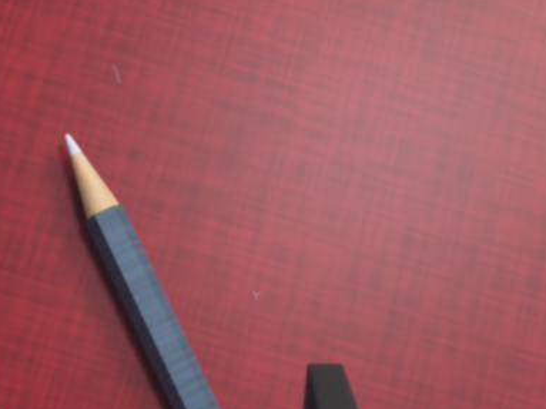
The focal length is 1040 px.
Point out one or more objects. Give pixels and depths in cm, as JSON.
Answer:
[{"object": "pencil", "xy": [161, 335], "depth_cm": 20.6}]

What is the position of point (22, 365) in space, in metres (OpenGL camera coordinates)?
(-0.051, -0.033, -0.208)

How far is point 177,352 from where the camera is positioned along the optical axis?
0.206 meters

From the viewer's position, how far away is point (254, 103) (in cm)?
22.6

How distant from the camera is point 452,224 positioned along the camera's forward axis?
22.8 cm

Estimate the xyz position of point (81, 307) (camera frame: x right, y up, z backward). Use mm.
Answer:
(-39, -21, -212)

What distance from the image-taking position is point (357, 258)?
223 millimetres

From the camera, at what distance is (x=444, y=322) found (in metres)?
0.224

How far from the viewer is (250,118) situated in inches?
8.88

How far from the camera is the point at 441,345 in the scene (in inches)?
8.77

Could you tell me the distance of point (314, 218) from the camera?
0.224 m
